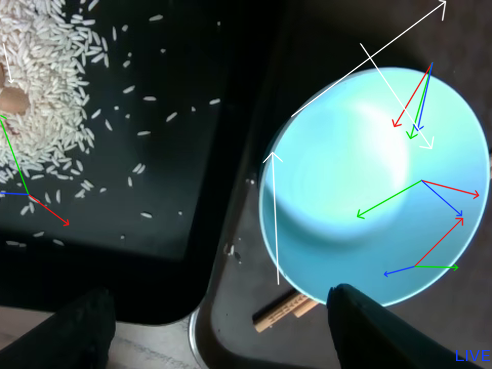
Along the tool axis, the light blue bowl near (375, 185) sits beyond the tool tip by 11.6 centimetres.
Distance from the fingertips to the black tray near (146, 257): 11.3 centimetres.
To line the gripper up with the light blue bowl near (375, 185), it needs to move 9.9 centimetres to the right.
